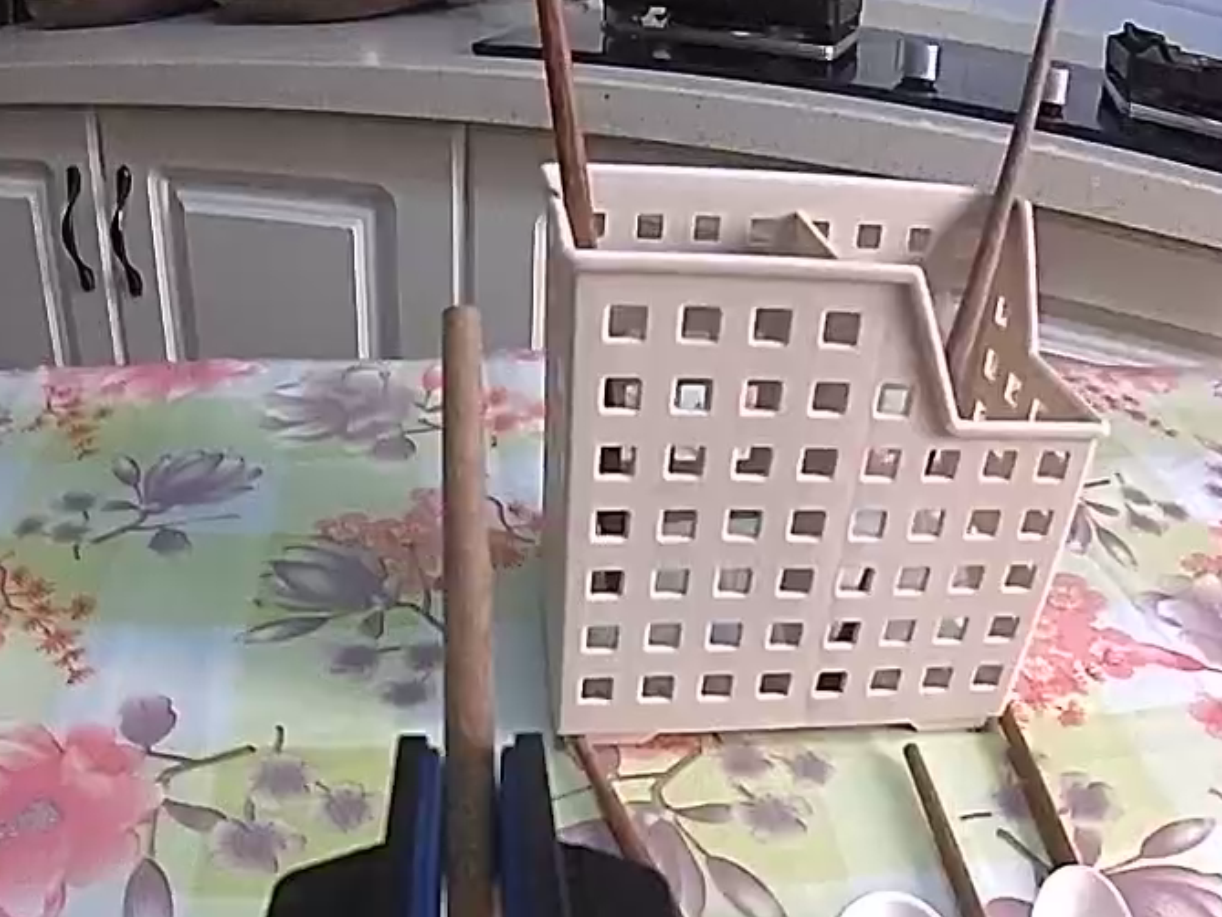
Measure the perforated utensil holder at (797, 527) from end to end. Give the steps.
True span ≈ 16.2 cm
Opposite edges: (821, 725), (824, 173)
Span in the image = √((824 - 821)² + (725 - 173)²) = 552 px
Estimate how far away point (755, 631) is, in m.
0.298
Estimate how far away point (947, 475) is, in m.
0.273
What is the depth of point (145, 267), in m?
1.045
